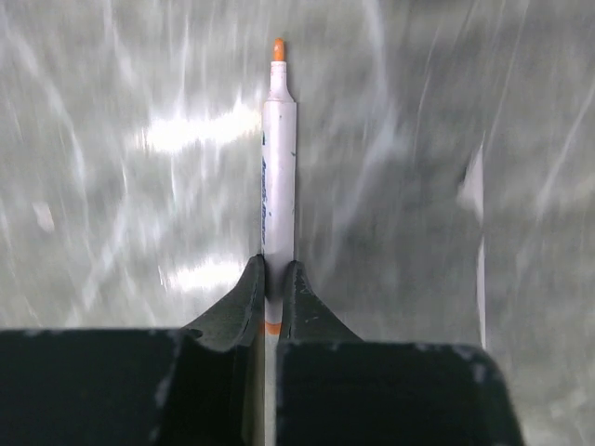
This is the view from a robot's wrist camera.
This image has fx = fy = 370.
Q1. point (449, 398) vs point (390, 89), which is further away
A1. point (390, 89)

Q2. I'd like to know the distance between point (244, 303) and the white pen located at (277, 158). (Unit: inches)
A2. 2.2

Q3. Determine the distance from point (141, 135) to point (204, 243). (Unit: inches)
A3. 1.9

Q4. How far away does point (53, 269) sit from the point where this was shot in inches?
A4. 6.3

